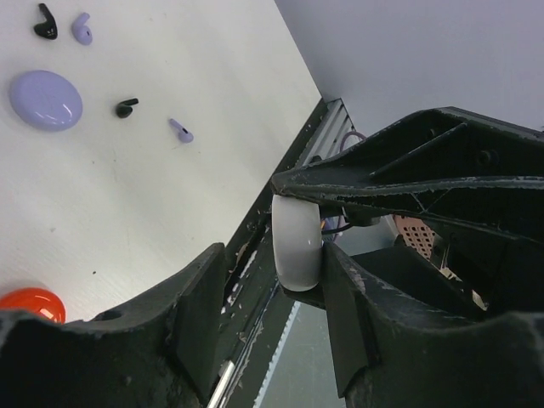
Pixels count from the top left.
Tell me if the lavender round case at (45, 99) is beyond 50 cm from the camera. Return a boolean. False
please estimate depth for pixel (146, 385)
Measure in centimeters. About 6.1 cm.
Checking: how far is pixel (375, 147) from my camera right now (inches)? About 5.7 in.
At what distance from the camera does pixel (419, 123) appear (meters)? About 0.144 m.
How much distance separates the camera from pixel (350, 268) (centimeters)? About 10.8 cm.
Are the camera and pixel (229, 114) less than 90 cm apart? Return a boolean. True
